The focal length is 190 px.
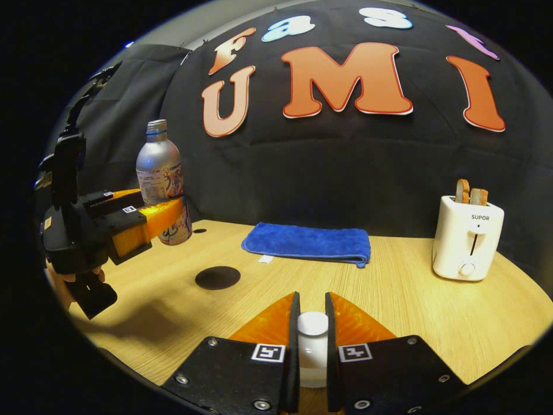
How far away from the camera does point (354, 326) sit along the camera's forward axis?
83 millimetres

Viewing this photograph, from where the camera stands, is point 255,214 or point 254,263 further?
point 255,214

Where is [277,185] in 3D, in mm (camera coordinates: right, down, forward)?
(1, -79, 602)

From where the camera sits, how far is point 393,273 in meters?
0.299

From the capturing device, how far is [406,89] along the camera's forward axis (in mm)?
302

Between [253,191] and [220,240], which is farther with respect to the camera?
[253,191]

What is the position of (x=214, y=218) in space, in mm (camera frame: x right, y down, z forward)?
(-288, 54, 832)

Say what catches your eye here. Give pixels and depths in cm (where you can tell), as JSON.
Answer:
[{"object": "teacup lid", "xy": [313, 323]}, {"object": "dark coaster", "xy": [218, 278], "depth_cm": 35.5}, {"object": "desk", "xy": [403, 292], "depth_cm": 23.3}]

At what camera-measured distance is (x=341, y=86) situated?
396 millimetres

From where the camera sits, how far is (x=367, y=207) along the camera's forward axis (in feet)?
1.563

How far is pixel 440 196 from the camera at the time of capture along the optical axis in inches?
13.85

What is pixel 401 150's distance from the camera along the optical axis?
0.377m

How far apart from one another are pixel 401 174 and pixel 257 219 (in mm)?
510

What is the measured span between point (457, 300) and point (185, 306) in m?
0.461

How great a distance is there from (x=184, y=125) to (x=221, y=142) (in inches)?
12.87

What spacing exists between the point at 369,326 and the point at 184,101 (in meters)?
1.109

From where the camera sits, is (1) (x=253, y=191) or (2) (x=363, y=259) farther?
(1) (x=253, y=191)

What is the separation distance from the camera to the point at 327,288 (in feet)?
0.964
